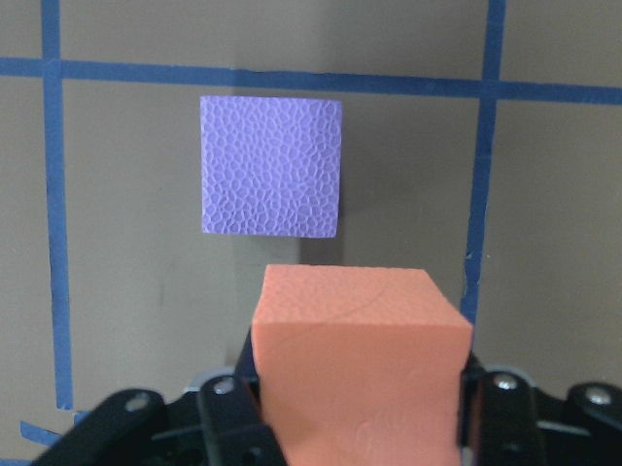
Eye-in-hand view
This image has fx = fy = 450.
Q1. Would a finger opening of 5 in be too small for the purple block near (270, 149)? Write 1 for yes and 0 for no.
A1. 0

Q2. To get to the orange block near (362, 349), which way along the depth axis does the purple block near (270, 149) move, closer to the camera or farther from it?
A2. Closer.

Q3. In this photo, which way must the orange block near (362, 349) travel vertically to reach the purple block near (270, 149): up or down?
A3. Up.

